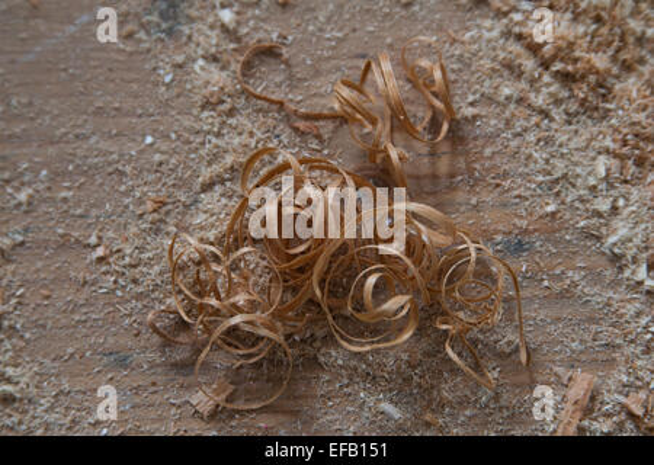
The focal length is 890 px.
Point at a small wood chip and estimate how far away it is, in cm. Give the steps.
Location: (576, 403)
Endpoints: (564, 435), (586, 374)
Apparent size = √((586 - 564)² + (435 - 374)²) = 65 px
Physical size ≈ 2.2 cm
Depth = focal length · physical size / apparent size = 890 · 2.2 / 65 = 30.1 cm
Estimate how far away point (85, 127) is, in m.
0.328
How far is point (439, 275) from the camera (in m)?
0.312
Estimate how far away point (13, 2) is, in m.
0.336
